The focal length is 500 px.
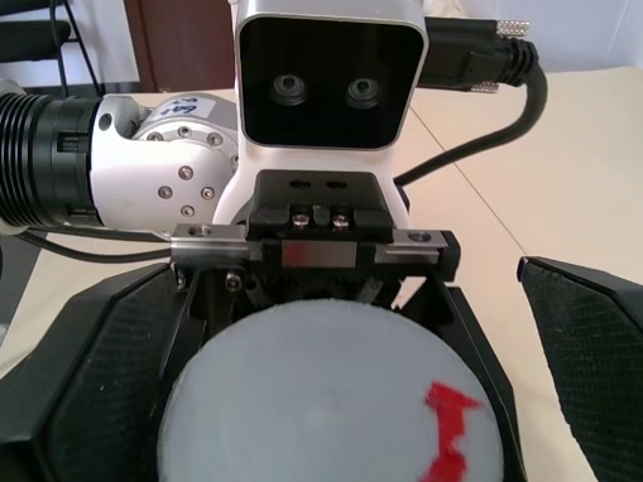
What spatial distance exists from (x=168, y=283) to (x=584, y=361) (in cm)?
7.2

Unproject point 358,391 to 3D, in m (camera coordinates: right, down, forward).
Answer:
(0.005, 0.022, 0.074)

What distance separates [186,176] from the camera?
0.190m

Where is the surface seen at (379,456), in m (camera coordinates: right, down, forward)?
(0.008, 0.029, 0.067)

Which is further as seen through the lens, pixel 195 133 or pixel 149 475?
pixel 195 133

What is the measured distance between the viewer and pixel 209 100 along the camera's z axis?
0.212 meters

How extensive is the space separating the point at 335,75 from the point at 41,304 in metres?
0.325

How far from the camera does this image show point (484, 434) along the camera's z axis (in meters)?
0.072

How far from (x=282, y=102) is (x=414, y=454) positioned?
0.266 feet

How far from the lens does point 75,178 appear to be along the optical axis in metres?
0.191

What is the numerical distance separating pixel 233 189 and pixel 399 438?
0.097 metres

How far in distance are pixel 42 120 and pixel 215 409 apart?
16.8cm

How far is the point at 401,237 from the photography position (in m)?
0.123

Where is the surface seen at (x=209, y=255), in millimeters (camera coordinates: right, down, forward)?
(-26, 3, 117)

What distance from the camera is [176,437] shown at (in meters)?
0.067

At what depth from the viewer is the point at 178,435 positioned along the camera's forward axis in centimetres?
6.7

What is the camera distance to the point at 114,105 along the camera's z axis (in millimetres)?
197

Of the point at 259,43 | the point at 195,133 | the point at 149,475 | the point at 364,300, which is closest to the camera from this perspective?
the point at 149,475

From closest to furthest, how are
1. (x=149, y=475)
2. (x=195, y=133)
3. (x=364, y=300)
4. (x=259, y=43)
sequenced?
(x=149, y=475), (x=259, y=43), (x=364, y=300), (x=195, y=133)

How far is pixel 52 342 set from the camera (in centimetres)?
6.5

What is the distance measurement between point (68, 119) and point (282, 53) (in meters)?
0.126

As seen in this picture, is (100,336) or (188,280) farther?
(188,280)

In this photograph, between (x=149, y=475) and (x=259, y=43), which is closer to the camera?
(x=149, y=475)
